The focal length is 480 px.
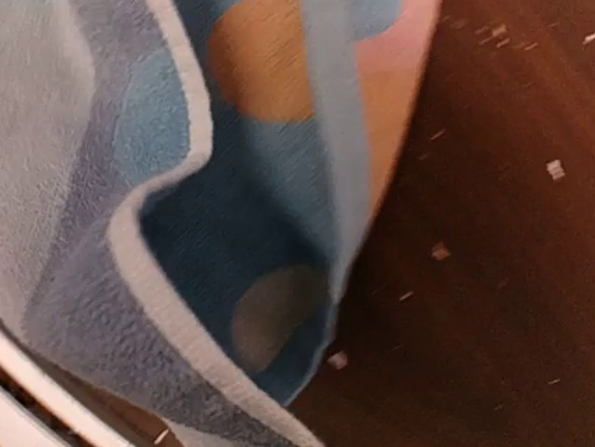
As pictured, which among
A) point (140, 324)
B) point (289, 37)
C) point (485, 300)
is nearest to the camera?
point (140, 324)

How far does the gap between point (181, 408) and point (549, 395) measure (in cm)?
16.1

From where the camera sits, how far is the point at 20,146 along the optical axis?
0.131 m

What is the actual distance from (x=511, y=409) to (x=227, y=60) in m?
0.180

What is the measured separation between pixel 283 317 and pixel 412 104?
0.087 metres

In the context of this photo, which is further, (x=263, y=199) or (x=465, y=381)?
(x=465, y=381)

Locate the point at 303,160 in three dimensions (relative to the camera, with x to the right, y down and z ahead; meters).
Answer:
(0.002, -0.021, 0.156)

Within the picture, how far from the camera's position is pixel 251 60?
149 millimetres

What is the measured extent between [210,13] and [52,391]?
14.0 centimetres

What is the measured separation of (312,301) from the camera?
0.159m

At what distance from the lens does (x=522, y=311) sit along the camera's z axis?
0.584 ft

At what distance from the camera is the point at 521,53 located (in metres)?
0.171

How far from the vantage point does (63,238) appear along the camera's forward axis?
0.438 feet

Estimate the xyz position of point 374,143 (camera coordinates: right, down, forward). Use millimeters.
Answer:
(26, -27, 160)

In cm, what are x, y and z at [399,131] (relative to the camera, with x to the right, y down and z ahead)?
(3.6, -3.2, 16.1)

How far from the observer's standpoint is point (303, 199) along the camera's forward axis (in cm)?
15.7

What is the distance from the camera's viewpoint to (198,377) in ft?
0.396

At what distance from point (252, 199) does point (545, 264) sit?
123 mm

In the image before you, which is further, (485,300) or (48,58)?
(485,300)

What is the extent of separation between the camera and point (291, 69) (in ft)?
0.497

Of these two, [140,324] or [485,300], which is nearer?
[140,324]

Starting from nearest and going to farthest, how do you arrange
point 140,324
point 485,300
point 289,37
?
point 140,324 < point 289,37 < point 485,300
